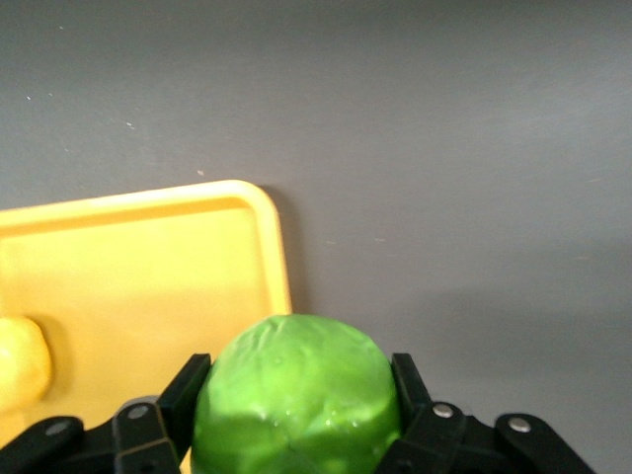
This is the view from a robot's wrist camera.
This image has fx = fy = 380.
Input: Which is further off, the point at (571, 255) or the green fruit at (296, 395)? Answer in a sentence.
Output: Seen from the camera, of the point at (571, 255) and the green fruit at (296, 395) the further one is the point at (571, 255).
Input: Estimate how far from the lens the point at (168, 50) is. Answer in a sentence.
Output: The estimated depth of the point at (168, 50) from the camera is 33.9 cm.
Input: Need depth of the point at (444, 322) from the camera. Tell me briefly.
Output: The scene depth at the point at (444, 322) is 33.4 cm.
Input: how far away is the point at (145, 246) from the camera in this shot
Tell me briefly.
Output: The depth of the point at (145, 246) is 35.9 cm.
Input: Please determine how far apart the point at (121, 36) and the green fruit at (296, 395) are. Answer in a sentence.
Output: In the real scene, the point at (121, 36) and the green fruit at (296, 395) are separated by 36.8 cm, point to point.
